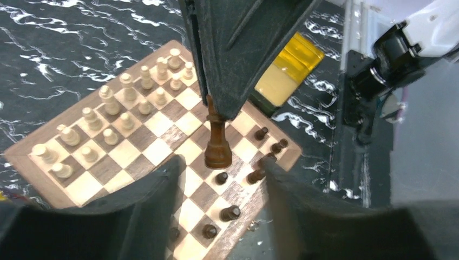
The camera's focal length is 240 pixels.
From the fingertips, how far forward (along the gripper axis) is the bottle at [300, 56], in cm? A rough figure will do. The forward distance from the fingertips along the approach axis to the bottle at [300, 56] is 32 cm.
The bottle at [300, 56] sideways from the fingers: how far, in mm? The side offset from the fingertips to the bottle at [300, 56] works out to 149 mm right.
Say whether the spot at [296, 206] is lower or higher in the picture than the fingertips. In the picture, the spot at [296, 206] appears lower than the fingertips.
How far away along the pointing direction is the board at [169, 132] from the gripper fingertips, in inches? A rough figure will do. For the fingertips to be even with the board at [169, 132], the arm must advance 5 in.
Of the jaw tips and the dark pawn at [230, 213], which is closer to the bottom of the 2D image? The dark pawn at [230, 213] is nearer the bottom of the 2D image than the jaw tips.
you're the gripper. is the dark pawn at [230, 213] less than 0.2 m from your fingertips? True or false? true
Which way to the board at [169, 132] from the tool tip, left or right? The lateral correction needed for the board at [169, 132] is to the left.
